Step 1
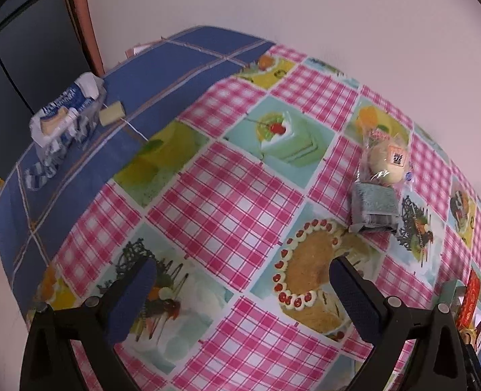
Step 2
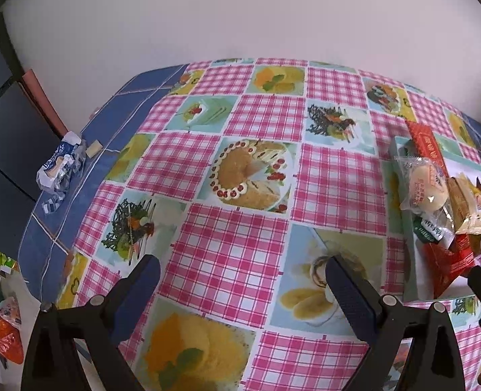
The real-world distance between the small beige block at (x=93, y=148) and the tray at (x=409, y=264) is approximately 579 mm.
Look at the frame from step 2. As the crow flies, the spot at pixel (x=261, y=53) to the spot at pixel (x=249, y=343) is 582 mm.
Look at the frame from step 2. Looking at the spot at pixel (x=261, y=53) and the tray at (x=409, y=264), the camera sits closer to the tray at (x=409, y=264).
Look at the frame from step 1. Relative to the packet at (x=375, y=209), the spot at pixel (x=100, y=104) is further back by 68 mm.
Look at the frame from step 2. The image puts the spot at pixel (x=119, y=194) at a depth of 291 mm.
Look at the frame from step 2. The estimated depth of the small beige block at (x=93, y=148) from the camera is 365 mm.
